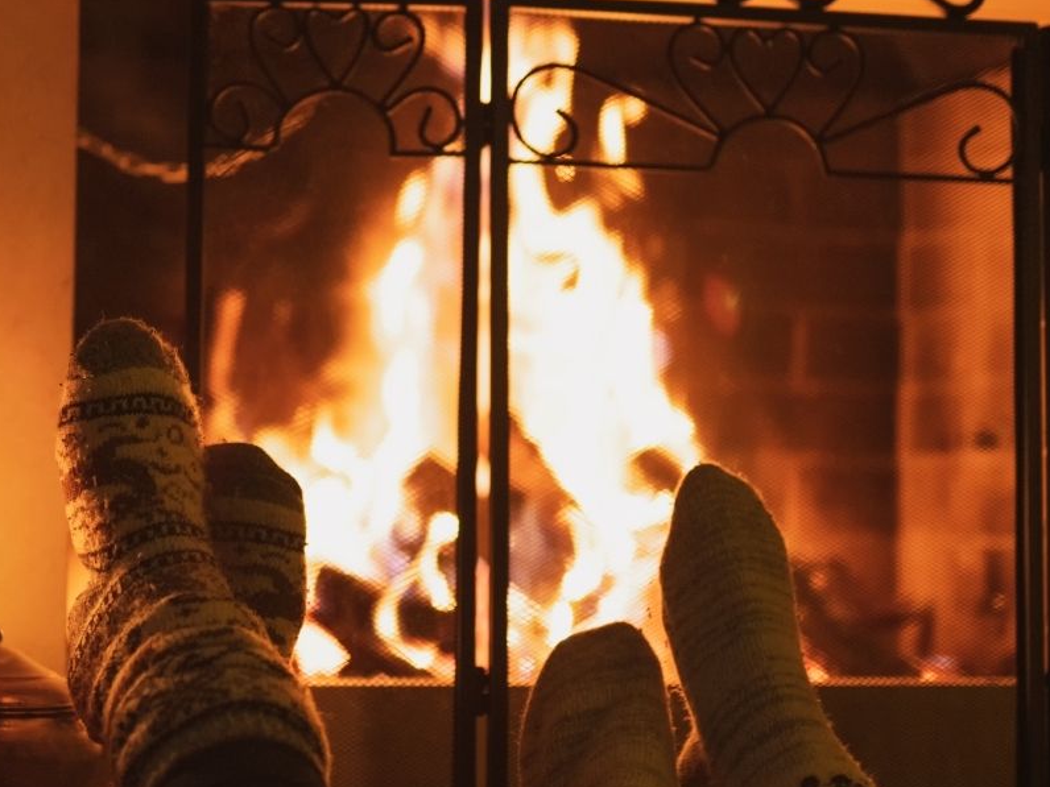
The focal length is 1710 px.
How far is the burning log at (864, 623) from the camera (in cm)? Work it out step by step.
Endpoints: (798, 619), (931, 619)
Real size ≈ 11.9 cm
Size in the image = 931 - 798 = 133 px
Depth = focal length · real size / size in the image = 1710 · 11.9 / 133 = 153.0 cm
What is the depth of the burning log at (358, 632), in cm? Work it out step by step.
Endpoints: (324, 565), (386, 677)
Real size ≈ 11.0 cm
Size in the image = √((386 - 324)² + (677 - 565)²) = 128 px
Depth = focal length · real size / size in the image = 1710 · 11.0 / 128 = 147.0 cm
